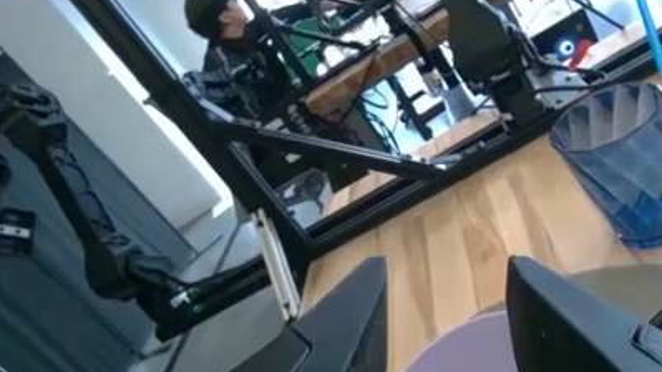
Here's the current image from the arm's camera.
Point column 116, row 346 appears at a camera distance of 123.7 in.
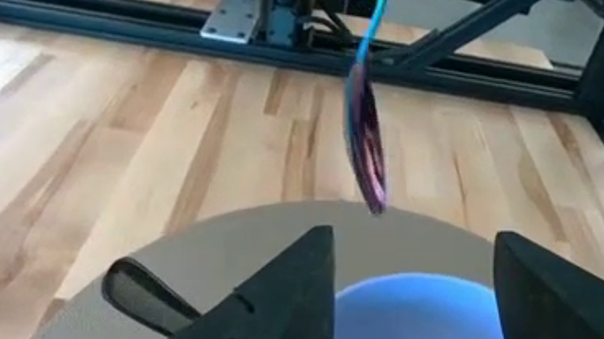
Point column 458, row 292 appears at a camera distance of 10.7 in.
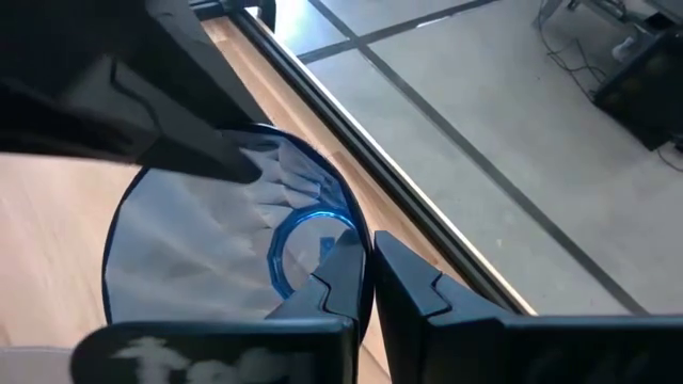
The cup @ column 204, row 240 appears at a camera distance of 5.1 in.
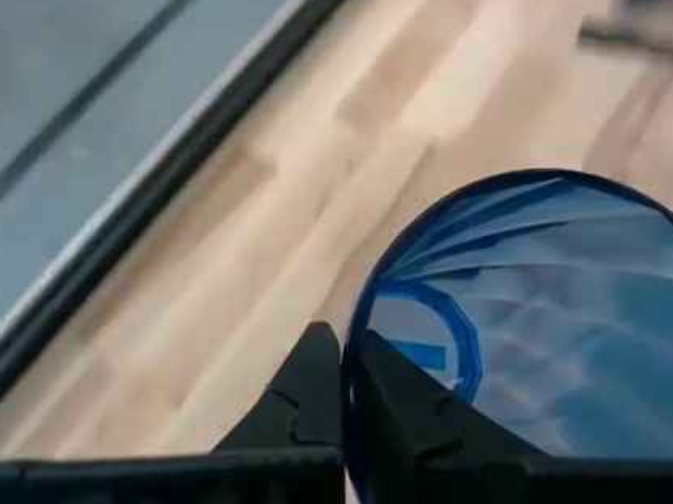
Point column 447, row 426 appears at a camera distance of 2.6 in.
